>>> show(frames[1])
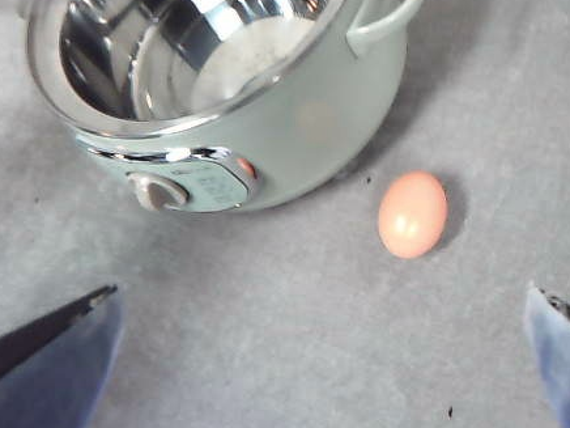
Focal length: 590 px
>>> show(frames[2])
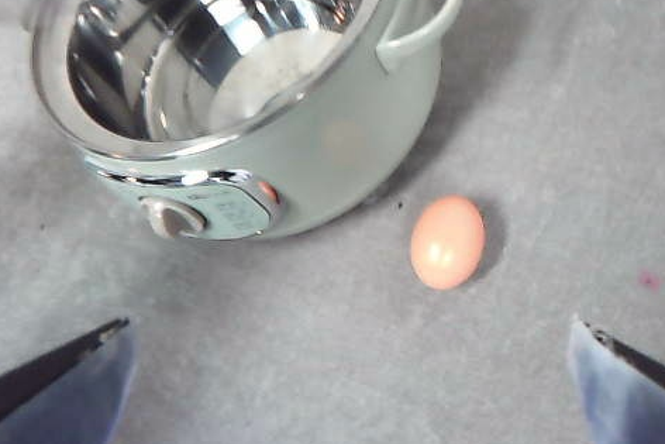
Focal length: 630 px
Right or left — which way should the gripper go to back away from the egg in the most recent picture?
left

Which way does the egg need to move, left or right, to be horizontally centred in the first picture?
left

